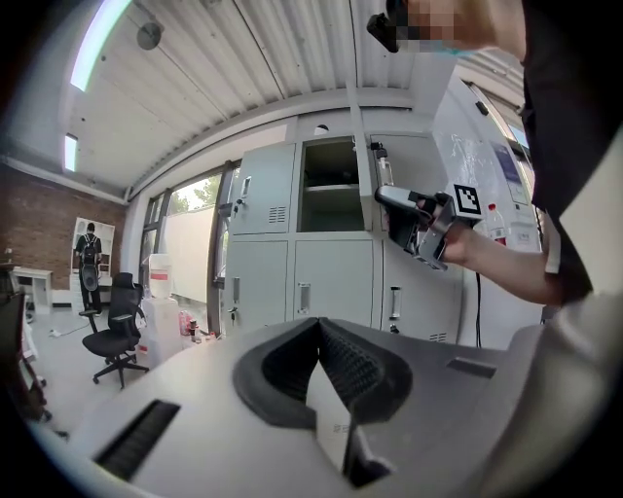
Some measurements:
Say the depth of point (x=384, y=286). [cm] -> 43.4
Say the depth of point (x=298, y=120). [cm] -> 115.7
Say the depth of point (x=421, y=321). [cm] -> 38.7
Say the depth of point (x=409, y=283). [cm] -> 41.6
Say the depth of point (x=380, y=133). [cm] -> 50.1
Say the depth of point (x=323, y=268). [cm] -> 48.6
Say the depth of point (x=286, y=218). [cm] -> 54.1
